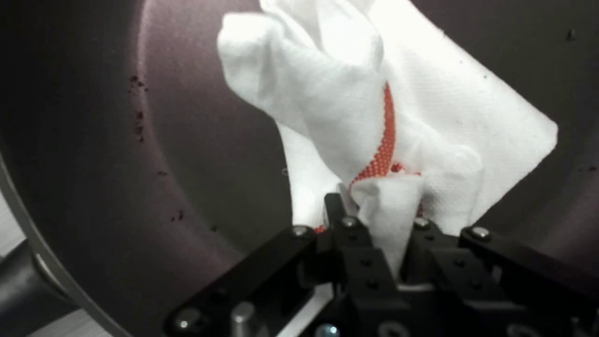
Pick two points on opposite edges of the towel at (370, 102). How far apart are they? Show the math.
Real span ≈ 10.0 cm
Endpoints: (291, 197), (435, 26)
Span in pixels = sqrt((435 - 291)^2 + (197 - 26)^2) = 224 px
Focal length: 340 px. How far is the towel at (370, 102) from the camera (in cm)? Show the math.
Depth = focal length * real span / span in pixels = 340 * 10.0 / 224 = 15.2 cm
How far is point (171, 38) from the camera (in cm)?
17.1
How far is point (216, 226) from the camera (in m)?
0.198
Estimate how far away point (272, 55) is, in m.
0.141
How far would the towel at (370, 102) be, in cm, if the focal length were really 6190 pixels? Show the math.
Depth = focal length * real span / span in pixels = 6190 * 10.0 / 224 = 276.3 cm
